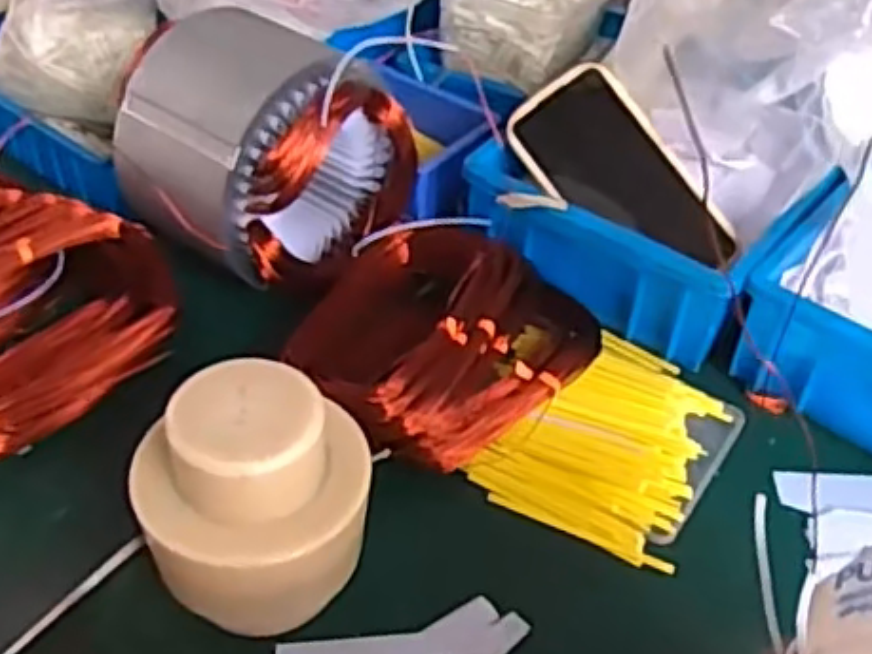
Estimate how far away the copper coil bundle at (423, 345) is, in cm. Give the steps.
Endpoints: (361, 244), (534, 413)
True size ~ 15.0 cm
Size in the image = sqrt((534 - 361)**2 + (413 - 244)**2) = 242 px
Focal length ~ 1060 px
Depth = focal length * true size / size in the image = 1060 * 15.0 / 242 = 65.7 cm
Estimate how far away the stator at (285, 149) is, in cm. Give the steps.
Endpoints: (137, 62), (403, 218)
True size ~ 19.9 cm
Size in the image = sqrt((403 - 137)**2 + (218 - 62)**2) = 308 px
Depth = focal length * true size / size in the image = 1060 * 19.9 / 308 = 68.5 cm
